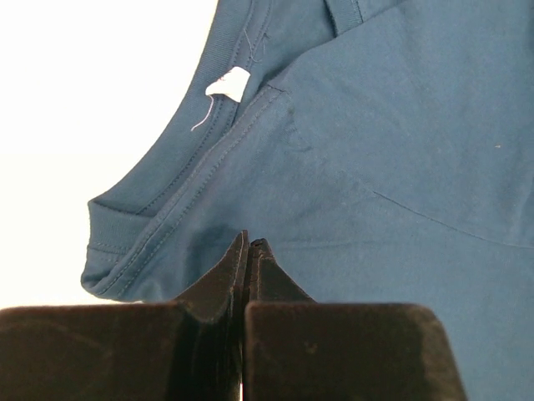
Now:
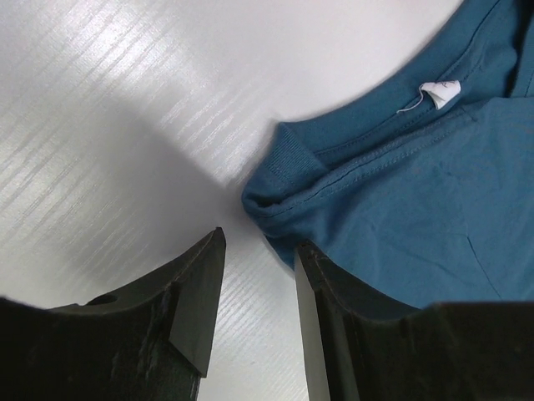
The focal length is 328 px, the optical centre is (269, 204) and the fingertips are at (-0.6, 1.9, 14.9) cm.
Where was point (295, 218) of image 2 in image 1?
[135, 279]
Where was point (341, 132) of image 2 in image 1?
[159, 174]
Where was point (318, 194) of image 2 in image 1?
[144, 248]
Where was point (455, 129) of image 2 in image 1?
[260, 113]
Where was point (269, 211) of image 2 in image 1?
[100, 287]
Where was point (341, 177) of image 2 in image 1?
[162, 221]
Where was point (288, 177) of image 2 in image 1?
[117, 246]
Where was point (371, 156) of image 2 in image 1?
[185, 186]
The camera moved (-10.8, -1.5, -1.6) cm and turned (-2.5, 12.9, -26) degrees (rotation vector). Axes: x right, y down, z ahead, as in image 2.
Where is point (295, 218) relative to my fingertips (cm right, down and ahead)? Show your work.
In image 1: (135, 279)
Lens distortion: small
Corrected for the turn = (135, 279) rotated by (2.5, -12.9, 26) degrees = (22, 181)
Shift in x = 22 - 295 = -273 px
Pixels from centre = 22 - 269 = -247 px
Depth = (focal length * move right - pixels from centre * move ahead) / shift = (328 * (-10.8) - (-247) * (-1.6)) / (-273) = (-3542.4 - 395.2) / (-273) = -3937.6 / (-273) = 14.4 cm
Right of the camera = (x - centre x) * depth / focal length = (295 - 269) * 14.4 / 328 = 1.1 cm
Down from the camera = (y - centre y) * depth / focal length = (218 - 204) * 14.4 / 328 = 0.6 cm
Offset = (right, down, depth) - fingertips = (1.1, 0.6, 14.4) - (-0.6, 1.9, 14.9) = (1.7, -1.3, -0.5) cm
Would the fingertips close on that exact spot? maybe
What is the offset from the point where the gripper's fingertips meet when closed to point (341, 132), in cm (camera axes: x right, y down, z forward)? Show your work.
In image 1: (159, 174)
Lens distortion: small
Corrected for the turn = (159, 174) rotated by (2.5, -12.9, 26) degrees = (102, 88)
Shift in x = 102 - 341 = -239 px
Pixels from centre = 102 - 269 = -167 px
Depth = (focal length * move right - pixels from centre * move ahead) / shift = (328 * (-10.8) - (-167) * (-1.6)) / (-239) = (-3542.4 - 267.2) / (-239) = -3809.6 / (-239) = 15.9 cm
Right of the camera = (x - centre x) * depth / focal length = (341 - 269) * 15.9 / 328 = 3.5 cm
Down from the camera = (y - centre y) * depth / focal length = (132 - 204) * 15.9 / 328 = -3.5 cm
Offset = (right, down, depth) - fingertips = (3.5, -3.5, 15.9) - (-0.6, 1.9, 14.9) = (4.1, -5.4, 1.0) cm
Would the fingertips close on that exact spot? no
